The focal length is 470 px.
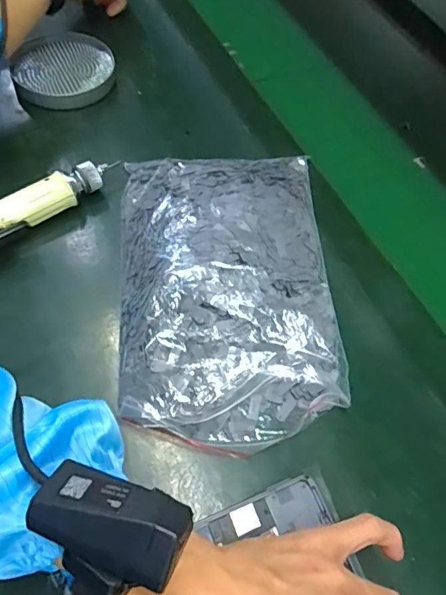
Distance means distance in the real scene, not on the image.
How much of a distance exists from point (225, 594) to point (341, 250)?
12.31 inches

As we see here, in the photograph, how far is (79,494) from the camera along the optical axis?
20.8 cm

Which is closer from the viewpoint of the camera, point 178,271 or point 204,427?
point 204,427

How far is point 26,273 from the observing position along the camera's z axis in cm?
41.4

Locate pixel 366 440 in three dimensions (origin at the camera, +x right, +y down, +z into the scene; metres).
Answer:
(0.112, 0.112, 0.365)

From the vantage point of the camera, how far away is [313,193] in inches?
18.93

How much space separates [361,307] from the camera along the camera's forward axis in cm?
41.7

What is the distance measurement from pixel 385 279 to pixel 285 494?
8.81 inches

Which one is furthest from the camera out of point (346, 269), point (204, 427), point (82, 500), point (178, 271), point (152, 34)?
point (152, 34)

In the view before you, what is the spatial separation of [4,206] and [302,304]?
0.899 feet

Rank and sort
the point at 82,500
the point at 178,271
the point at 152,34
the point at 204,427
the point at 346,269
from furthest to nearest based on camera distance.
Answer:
the point at 152,34 → the point at 346,269 → the point at 178,271 → the point at 204,427 → the point at 82,500

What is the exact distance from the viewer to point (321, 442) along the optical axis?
0.358m

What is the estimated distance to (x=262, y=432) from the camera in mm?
361

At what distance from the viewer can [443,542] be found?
13.25 inches

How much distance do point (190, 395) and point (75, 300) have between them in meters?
0.137

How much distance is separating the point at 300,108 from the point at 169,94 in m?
0.194

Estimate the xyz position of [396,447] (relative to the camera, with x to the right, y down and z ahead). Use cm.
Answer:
(13.6, 11.7, 36.5)

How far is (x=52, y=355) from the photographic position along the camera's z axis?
38.1cm

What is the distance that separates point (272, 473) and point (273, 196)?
24.6cm

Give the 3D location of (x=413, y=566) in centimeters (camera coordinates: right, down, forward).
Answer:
(13.3, 18.7, 32.5)

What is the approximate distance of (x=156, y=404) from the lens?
34.1cm

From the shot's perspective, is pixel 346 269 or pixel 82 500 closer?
pixel 82 500

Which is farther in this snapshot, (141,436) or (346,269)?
(346,269)
